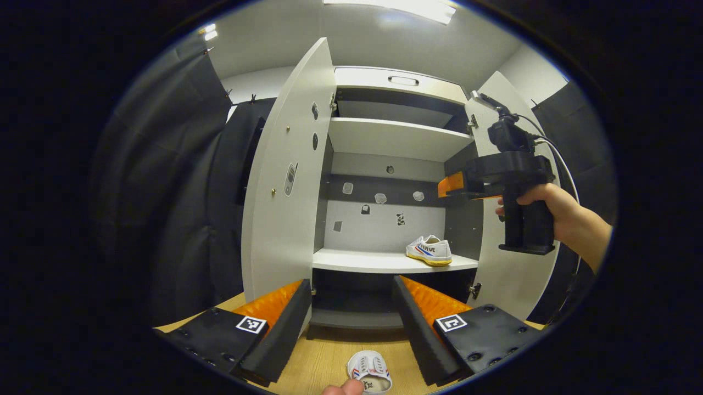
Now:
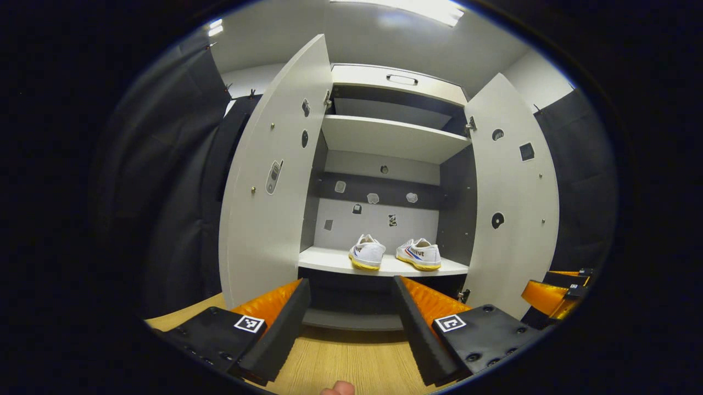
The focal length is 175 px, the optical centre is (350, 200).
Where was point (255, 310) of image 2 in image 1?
on the gripper
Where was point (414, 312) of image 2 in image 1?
on the gripper
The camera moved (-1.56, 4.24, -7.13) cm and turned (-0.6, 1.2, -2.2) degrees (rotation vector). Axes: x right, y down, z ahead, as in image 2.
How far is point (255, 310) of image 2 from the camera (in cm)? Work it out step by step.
In image 1: it moves with the camera, so can't triangulate
Depth by eye ≈ 8.0 cm
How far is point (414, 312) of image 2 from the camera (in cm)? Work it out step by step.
In image 1: it moves with the camera, so can't triangulate
Depth by eye ≈ 8.3 cm
